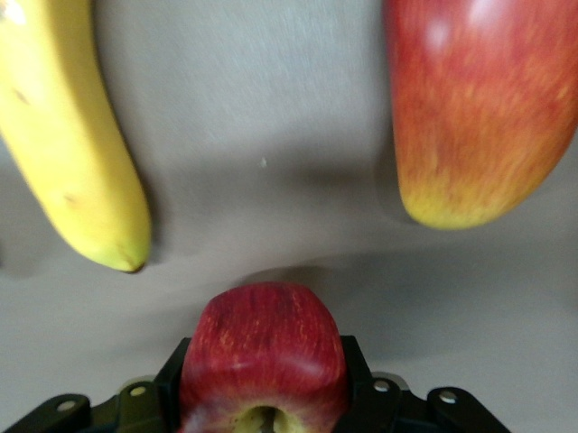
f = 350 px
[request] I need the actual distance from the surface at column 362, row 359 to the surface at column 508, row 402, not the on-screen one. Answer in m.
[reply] 0.125 m
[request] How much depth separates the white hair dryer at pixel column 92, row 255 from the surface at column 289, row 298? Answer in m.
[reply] I don't see a white hair dryer.
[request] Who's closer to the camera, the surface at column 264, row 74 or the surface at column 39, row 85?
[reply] The surface at column 39, row 85
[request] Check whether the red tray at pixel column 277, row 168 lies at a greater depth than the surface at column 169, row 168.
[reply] I can't see the red tray here.
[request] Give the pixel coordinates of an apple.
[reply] column 265, row 356
